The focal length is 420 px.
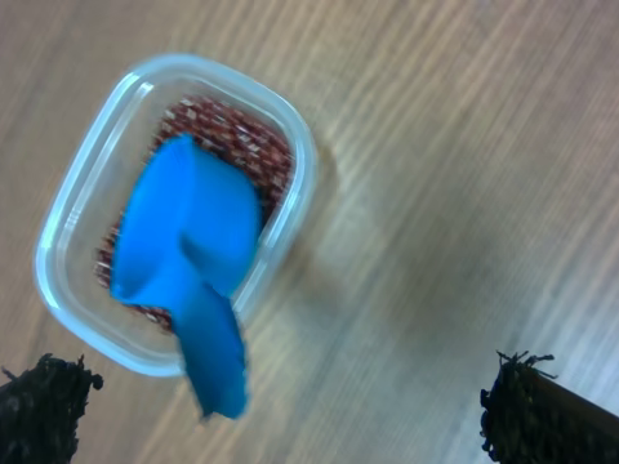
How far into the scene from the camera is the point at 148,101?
22.6cm

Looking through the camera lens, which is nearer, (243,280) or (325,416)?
(243,280)

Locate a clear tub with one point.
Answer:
(57, 245)

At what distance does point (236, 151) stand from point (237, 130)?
1.2 cm

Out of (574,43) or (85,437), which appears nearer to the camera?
(574,43)

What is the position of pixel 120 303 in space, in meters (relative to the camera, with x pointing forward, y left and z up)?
(0.243, 0.112, -0.042)

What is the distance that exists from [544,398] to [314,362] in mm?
209

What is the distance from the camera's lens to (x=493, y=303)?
0.872ft

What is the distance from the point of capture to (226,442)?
0.282 m

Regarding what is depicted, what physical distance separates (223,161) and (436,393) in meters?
0.195

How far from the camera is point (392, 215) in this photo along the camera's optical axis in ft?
0.889

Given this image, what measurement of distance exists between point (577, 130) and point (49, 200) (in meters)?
0.356

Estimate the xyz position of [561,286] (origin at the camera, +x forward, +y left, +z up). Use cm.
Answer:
(26.2, -15.4, -3.4)

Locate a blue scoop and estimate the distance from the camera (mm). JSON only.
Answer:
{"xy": [186, 232], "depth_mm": 185}

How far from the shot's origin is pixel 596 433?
0.221 feet

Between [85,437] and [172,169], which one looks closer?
[172,169]

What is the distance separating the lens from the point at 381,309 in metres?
0.272

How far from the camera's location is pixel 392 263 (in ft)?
0.890

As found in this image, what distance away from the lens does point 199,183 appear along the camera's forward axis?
0.647 ft
